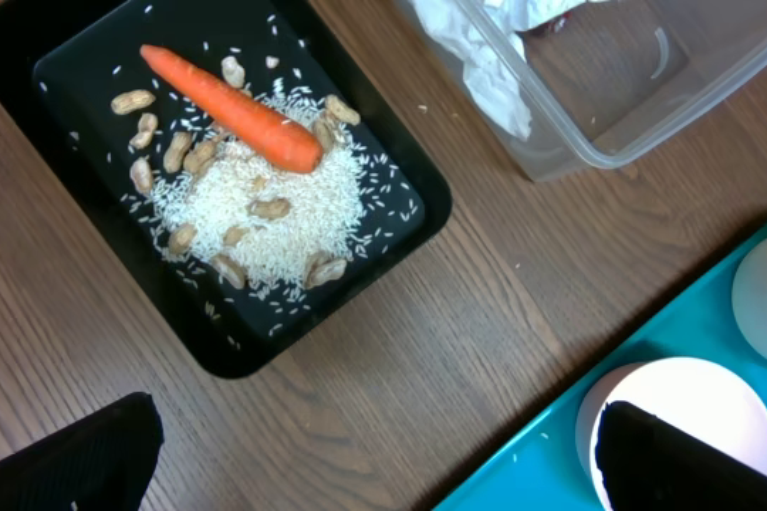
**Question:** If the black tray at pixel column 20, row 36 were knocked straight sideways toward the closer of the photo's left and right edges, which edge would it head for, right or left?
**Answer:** left

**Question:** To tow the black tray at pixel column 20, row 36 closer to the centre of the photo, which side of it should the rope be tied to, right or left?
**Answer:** right

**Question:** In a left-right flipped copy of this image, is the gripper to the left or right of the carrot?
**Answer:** left

